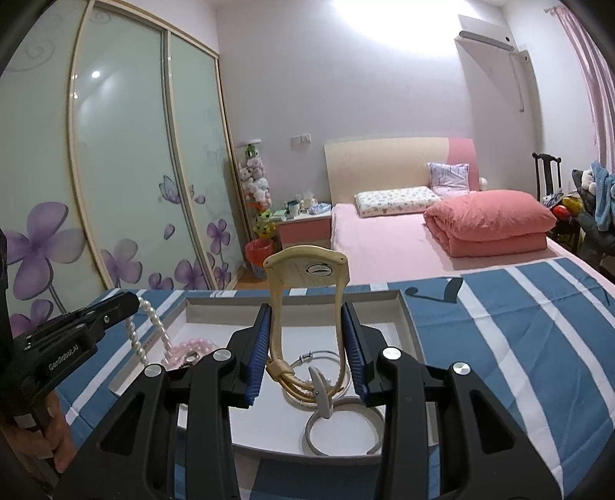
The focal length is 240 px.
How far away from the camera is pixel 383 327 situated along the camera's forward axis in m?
0.269

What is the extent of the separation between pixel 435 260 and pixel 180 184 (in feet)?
5.129

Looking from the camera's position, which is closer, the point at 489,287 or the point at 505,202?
the point at 489,287

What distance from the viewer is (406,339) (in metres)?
0.231

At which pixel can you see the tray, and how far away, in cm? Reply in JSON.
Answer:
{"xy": [406, 320], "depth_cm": 24.5}

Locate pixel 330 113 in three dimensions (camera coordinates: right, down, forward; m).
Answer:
(0.207, -1.218, 1.869)

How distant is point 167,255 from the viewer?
48.84 inches

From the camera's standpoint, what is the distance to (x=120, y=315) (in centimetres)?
13.3

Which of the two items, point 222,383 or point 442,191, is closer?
point 222,383

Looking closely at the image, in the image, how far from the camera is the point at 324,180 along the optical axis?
2.105m

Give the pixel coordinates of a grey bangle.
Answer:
(342,427)

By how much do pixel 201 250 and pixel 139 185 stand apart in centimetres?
65.8

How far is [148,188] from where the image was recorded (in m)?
1.093

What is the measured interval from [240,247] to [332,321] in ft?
6.634

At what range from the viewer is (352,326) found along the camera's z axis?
96 millimetres

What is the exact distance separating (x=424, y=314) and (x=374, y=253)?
0.911 metres

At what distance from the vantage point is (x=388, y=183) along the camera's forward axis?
6.433 ft

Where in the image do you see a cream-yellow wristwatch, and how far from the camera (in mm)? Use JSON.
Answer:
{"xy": [308, 269], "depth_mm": 128}

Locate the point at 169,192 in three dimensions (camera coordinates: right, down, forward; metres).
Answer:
(-0.863, -0.356, 1.282)

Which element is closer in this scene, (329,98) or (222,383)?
(222,383)
